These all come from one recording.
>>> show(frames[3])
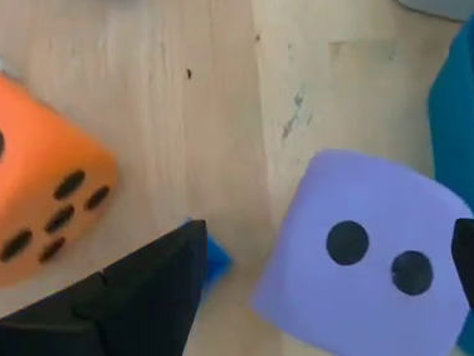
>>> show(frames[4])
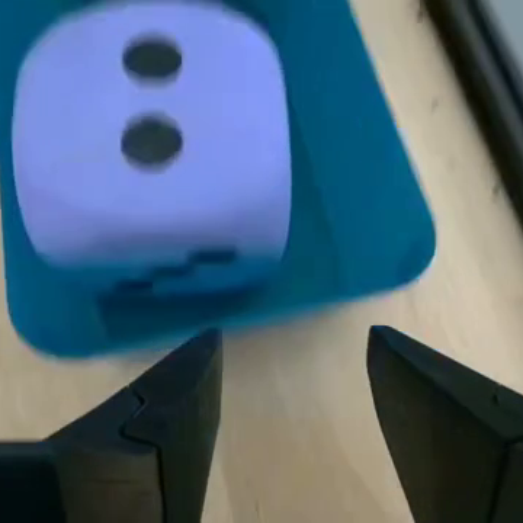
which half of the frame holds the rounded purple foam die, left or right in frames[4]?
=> left
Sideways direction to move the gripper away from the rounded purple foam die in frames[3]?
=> left
